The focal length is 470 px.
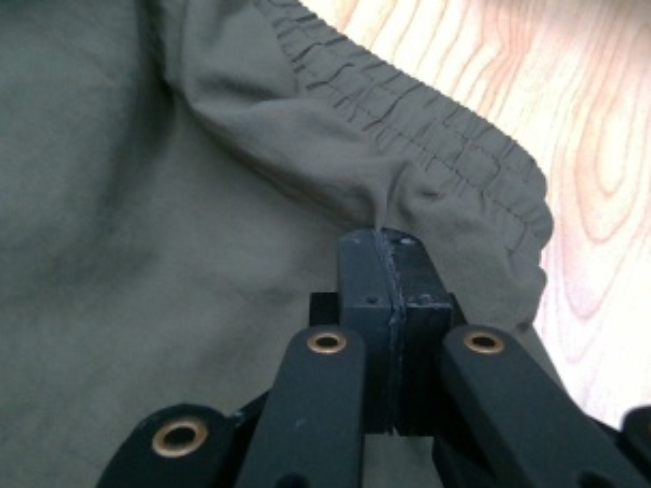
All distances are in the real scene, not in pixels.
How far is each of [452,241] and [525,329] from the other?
0.03 meters

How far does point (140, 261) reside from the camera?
125 millimetres

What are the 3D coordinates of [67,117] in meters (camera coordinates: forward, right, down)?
(0.138, -0.076, -0.037)

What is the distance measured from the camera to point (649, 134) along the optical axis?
0.19 m

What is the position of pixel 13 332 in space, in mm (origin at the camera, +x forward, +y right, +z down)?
(106, -70, 20)

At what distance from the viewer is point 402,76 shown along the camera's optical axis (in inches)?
6.70

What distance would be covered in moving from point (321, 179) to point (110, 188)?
0.06 metres

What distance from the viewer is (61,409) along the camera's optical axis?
0.331 feet

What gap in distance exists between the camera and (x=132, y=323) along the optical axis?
11.4 cm

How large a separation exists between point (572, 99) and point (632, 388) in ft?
0.37

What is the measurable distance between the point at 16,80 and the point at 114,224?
0.193 feet

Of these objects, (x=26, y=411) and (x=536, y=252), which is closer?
(x=26, y=411)

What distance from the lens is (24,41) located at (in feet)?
0.49

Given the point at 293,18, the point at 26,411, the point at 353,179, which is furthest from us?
the point at 293,18

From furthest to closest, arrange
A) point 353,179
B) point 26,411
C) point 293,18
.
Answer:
point 293,18
point 353,179
point 26,411

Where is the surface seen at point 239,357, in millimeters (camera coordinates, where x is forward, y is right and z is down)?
(114, -21, 28)

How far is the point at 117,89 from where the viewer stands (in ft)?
0.49

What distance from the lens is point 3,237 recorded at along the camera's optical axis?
114 millimetres

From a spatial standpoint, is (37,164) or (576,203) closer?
(37,164)

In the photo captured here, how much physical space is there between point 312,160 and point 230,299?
49mm

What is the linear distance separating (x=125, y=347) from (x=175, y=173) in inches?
2.27

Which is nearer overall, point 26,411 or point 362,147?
point 26,411

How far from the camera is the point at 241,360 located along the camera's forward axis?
114mm
